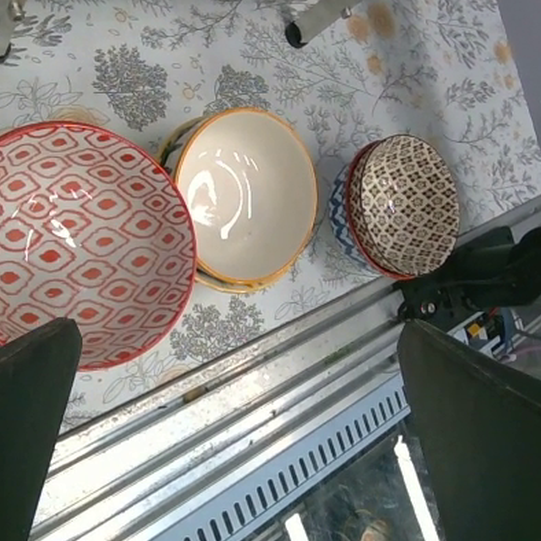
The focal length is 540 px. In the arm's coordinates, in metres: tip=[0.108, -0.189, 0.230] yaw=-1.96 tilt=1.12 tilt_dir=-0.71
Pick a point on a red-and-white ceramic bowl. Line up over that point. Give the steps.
Red-and-white ceramic bowl: at (65, 224)
Spot straight below the gripper: (49, 336)
Offset right in the picture ≈ -0.009 m (as if seen from straight overhead; perspective puts the point's pixel right of the landing spot)
Offset up in the picture ≈ 0.060 m
Picture right, in the arm's axes = (cos(yaw), sin(yaw)) = (cos(-1.96), sin(-1.96)) = (-0.379, -0.925)
Picture up, in the arm's axes = (-sin(yaw), cos(yaw)) = (0.925, -0.379)
Move = offset right · picture right + offset up · picture up = -0.009 · (-0.379, -0.925) + 0.060 · (0.925, -0.379) = (0.059, -0.014) m
New position = tip + move = (0.108, -0.189) + (0.059, -0.014) = (0.167, -0.203) m
Length of the move = √(0.059² + (-0.014)²) = 0.061 m
Lined up before the move (within 0.02 m)? 0.061 ≥ 0.02, so no
